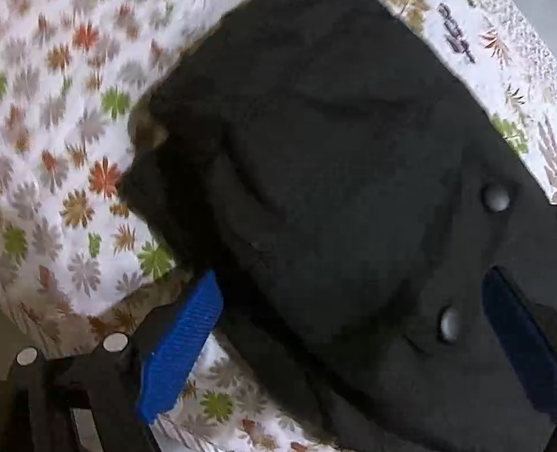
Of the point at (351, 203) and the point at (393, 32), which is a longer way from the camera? point at (393, 32)
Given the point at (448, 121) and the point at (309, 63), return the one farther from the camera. point at (448, 121)
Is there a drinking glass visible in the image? No, there is not.
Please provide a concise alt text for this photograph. A robotic gripper is positioned over a dark garment on a leaf-patterned cloth.
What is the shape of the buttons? Round
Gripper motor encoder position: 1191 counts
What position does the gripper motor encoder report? The gripper motor encoder reports a position of 1191 counts.
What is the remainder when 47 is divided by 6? The remainder is 5.
